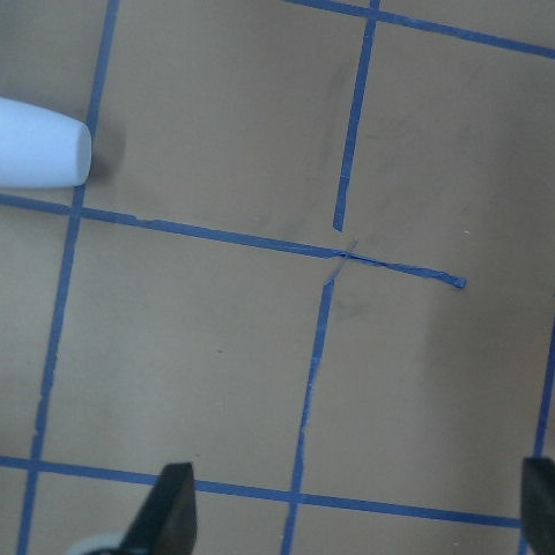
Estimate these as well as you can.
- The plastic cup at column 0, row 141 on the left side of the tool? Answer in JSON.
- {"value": true}
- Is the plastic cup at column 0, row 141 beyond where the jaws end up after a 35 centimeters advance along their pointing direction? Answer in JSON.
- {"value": false}
